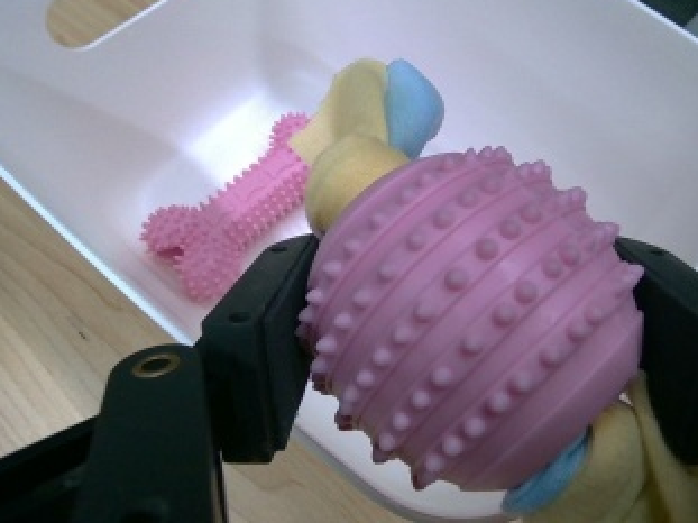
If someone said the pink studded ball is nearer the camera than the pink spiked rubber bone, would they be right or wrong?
right
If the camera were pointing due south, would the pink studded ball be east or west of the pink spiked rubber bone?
west
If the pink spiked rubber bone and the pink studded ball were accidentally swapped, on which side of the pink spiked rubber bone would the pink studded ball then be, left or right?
left
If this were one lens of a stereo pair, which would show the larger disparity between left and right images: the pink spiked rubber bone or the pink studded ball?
the pink studded ball
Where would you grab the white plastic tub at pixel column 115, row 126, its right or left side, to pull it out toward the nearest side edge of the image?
left
